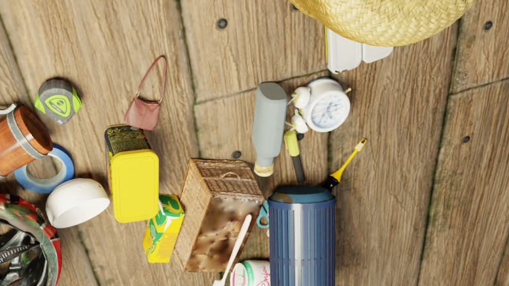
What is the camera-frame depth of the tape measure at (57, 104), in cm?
90.8
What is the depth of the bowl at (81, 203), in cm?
100.1
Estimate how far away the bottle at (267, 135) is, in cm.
104.3
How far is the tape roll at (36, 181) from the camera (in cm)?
98.0
